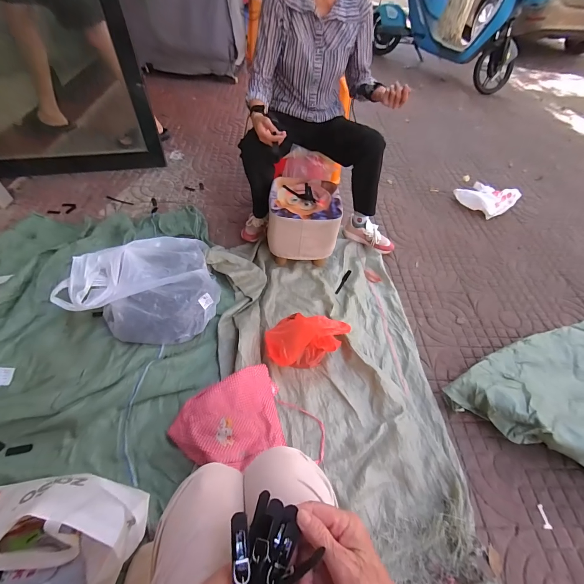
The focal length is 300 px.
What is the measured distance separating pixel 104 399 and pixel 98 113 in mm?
1607

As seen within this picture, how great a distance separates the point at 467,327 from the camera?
1.064m

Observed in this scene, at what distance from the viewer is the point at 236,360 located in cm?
85.1

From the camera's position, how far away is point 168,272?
0.944 meters

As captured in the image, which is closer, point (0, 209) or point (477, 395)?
point (477, 395)

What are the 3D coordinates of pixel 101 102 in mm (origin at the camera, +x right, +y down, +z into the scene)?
(-1028, -1022, 1631)

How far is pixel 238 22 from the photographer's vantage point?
2.073m

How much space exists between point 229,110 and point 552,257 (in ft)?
6.503

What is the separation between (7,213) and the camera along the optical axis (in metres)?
1.250

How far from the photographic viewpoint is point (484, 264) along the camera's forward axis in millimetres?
1255

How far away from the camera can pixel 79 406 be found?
0.779m

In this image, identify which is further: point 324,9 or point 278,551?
point 324,9

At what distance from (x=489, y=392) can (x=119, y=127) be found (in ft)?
6.808

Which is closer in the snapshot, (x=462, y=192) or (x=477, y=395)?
(x=477, y=395)

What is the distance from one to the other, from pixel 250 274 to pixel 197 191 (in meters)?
0.629

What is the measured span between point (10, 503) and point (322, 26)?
4.614ft

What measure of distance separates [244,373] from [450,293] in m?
0.828

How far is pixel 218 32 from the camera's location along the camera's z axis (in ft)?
6.628

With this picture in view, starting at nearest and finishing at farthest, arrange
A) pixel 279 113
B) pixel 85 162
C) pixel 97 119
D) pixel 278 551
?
pixel 278 551, pixel 279 113, pixel 85 162, pixel 97 119

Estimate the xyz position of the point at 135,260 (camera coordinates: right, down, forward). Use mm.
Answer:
(-484, -96, 935)

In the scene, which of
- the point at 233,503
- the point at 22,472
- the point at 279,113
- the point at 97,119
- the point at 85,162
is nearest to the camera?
the point at 233,503

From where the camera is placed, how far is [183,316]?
916 millimetres

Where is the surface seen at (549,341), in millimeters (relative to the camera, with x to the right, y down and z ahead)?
(854, 165, 1006)
